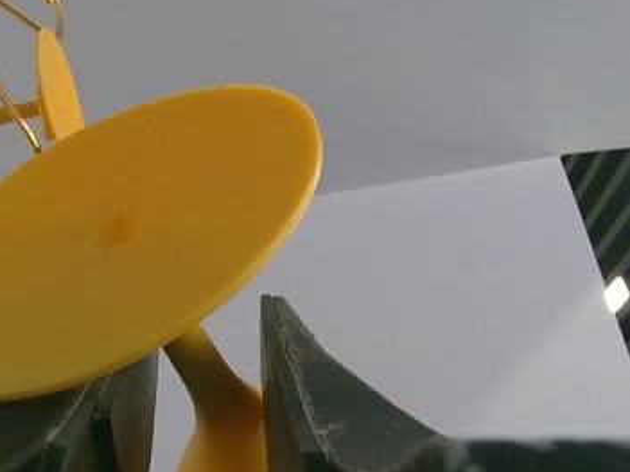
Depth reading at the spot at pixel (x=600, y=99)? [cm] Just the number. 105.4
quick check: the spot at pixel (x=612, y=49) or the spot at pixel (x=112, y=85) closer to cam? spot at pixel (x=112, y=85)
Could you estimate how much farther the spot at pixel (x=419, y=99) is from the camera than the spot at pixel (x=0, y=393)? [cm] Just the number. 88.1
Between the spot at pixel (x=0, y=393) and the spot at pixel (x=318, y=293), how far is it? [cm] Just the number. 96.9
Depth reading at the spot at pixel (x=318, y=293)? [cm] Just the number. 105.7
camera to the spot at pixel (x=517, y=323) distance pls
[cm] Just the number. 104.5
